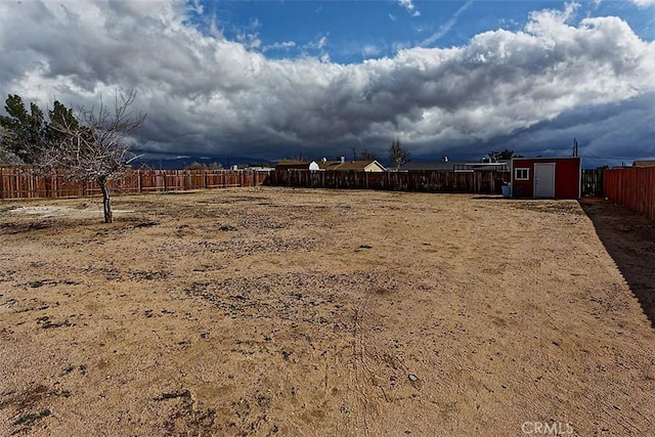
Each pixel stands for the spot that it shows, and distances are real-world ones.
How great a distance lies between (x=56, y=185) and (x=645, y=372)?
2643 centimetres

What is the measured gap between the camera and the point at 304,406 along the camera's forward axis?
2773mm

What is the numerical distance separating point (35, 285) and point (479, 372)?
573 centimetres

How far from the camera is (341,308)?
4570 mm

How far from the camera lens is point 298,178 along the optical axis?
35.8m

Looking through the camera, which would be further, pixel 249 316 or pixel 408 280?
pixel 408 280

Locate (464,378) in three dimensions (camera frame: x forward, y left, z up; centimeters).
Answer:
(313, -109, -128)

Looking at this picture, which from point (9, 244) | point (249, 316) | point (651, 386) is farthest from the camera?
point (9, 244)

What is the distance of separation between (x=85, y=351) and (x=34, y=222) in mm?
10262

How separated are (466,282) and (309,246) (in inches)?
134

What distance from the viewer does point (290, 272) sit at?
6059mm

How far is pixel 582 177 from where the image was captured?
22.7 metres

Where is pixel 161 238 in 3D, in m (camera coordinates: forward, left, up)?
(8.77, 3.74, -0.46)

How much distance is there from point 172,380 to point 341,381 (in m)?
1.33

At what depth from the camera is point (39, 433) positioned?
248 cm

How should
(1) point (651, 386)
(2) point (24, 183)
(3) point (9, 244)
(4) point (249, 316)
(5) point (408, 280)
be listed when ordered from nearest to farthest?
(1) point (651, 386) → (4) point (249, 316) → (5) point (408, 280) → (3) point (9, 244) → (2) point (24, 183)

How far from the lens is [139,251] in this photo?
24.8 ft

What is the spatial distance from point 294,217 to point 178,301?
787 centimetres

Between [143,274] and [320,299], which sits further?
[143,274]

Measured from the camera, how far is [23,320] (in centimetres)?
418

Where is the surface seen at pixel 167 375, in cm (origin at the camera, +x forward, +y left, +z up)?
(314, 129, -126)

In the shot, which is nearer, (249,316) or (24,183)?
(249,316)

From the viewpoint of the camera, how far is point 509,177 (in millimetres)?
25656
